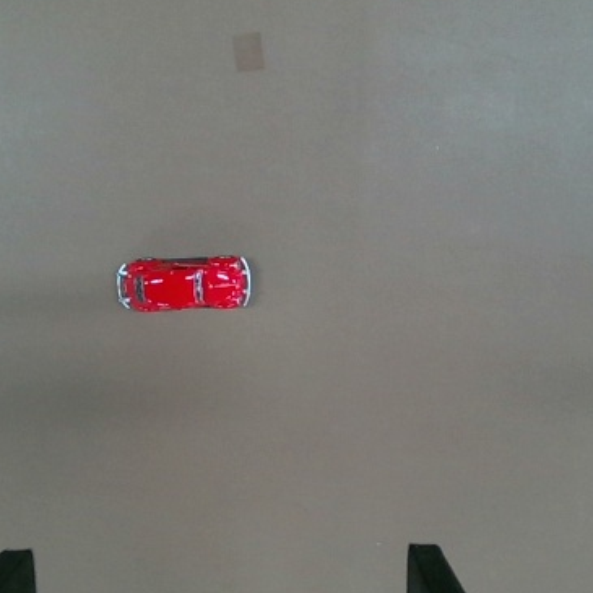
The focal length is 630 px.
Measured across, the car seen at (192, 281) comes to 42 millimetres.
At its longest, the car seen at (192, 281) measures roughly 118 millimetres.
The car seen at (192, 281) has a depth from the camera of 536 millimetres.
